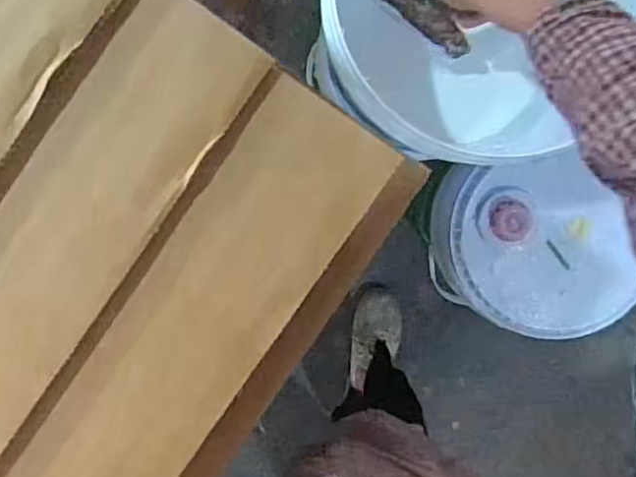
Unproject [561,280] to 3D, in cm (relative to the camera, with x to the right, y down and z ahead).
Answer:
(35.3, 5.9, 90.1)

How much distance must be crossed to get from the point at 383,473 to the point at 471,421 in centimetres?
79.7

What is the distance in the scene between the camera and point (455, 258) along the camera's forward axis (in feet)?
2.966

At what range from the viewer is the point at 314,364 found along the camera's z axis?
1323mm

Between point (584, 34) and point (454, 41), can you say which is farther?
point (454, 41)

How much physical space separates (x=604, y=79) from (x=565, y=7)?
98 millimetres

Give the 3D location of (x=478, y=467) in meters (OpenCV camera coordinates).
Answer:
(0.335, 0.472, 1.336)

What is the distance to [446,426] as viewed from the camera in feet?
4.505

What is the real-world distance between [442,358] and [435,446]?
0.199m

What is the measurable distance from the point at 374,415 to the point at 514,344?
46.5cm

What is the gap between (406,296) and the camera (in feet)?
4.481

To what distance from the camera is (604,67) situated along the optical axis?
0.399 m

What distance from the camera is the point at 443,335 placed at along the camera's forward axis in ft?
4.397

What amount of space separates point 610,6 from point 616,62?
80 mm

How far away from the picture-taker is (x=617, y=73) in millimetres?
387

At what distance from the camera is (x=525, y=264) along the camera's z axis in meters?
0.905

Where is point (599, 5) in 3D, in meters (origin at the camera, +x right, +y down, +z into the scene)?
(0.213, -0.176, 0.449)

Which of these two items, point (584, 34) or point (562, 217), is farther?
point (562, 217)

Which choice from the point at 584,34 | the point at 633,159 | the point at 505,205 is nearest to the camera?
the point at 633,159

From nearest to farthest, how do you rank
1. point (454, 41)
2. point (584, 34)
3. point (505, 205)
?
point (584, 34), point (454, 41), point (505, 205)

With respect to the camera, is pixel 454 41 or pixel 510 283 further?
pixel 510 283

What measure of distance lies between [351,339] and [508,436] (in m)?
0.362

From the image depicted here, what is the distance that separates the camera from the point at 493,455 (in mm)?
1305
